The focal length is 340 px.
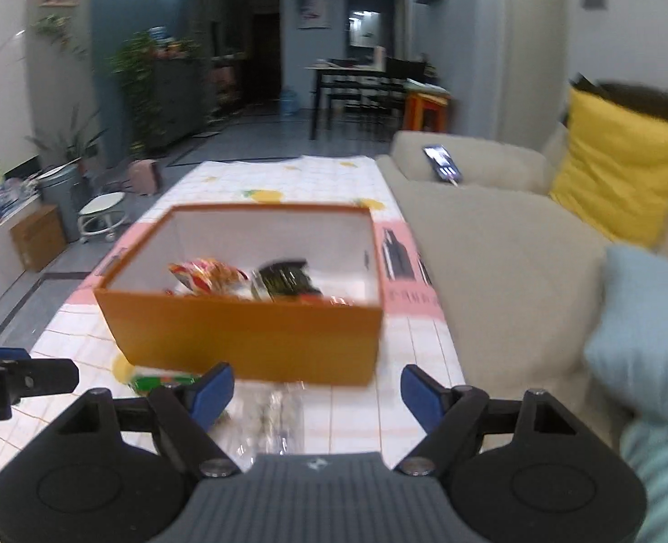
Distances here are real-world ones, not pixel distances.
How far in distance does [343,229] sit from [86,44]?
2732 millimetres

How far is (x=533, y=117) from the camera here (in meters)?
2.14

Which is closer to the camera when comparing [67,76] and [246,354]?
[246,354]

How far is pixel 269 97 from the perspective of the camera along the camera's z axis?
5.17 metres

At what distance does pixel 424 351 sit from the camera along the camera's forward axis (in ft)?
1.27

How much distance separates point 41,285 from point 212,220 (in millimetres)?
1327

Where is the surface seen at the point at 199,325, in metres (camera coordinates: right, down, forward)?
(-0.126, 0.050, 0.299)

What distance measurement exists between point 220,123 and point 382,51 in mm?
2439

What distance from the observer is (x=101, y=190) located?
1988 millimetres

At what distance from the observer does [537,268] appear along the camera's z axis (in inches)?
21.34

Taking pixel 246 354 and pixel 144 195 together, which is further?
pixel 144 195

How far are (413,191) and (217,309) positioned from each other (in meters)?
0.68

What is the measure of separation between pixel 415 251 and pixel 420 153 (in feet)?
1.79

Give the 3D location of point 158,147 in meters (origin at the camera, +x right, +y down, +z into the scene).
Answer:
(-1.643, -1.193, 2.762)

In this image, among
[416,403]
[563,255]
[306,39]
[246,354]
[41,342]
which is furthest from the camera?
[306,39]

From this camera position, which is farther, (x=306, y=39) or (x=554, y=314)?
(x=306, y=39)

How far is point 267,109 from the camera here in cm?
495.4

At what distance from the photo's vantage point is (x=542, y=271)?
0.53 meters

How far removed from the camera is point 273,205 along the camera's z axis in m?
0.46

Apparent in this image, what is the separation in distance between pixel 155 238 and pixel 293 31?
5.02 metres

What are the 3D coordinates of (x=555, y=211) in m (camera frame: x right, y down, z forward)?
(0.610, -0.170, 0.780)

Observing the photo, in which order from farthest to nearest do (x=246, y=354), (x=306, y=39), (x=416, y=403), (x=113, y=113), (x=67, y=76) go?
(x=306, y=39) > (x=113, y=113) > (x=67, y=76) > (x=246, y=354) > (x=416, y=403)

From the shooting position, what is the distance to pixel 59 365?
127 millimetres
